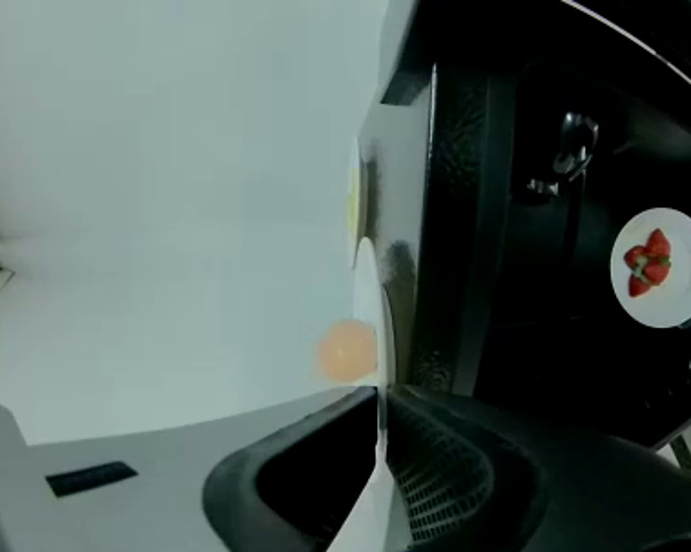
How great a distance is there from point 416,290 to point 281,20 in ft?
2.377

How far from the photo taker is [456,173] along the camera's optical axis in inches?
3.59

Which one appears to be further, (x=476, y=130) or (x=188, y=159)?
(x=188, y=159)

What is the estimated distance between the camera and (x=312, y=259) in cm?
95.2

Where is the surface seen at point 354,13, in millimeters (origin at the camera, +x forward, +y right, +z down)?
(481, 0, -607)

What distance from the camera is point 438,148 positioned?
93mm

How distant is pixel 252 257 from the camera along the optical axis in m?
0.935

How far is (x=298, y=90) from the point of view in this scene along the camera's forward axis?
603 millimetres

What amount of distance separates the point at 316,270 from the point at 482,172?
0.909 metres

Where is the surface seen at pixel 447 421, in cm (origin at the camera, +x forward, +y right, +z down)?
(7.3, 2.9, 4.4)

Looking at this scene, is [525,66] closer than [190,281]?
Yes

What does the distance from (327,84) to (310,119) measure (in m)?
0.099

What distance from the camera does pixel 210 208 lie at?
80.6cm

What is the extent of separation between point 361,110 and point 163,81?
20.79 inches

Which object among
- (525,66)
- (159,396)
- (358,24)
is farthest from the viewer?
(159,396)

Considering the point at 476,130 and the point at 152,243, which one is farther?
the point at 152,243

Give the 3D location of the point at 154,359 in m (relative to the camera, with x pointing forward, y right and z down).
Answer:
(0.721, -0.553, 0.245)

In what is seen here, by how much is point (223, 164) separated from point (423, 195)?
0.777m

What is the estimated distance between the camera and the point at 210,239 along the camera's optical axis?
87.9 centimetres

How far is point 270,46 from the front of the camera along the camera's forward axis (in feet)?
1.729

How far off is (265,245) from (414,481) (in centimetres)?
88.5

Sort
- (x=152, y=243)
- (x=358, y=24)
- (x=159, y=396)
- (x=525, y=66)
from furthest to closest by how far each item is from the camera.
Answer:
(x=152, y=243) > (x=159, y=396) > (x=358, y=24) > (x=525, y=66)

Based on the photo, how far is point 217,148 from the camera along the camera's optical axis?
689mm
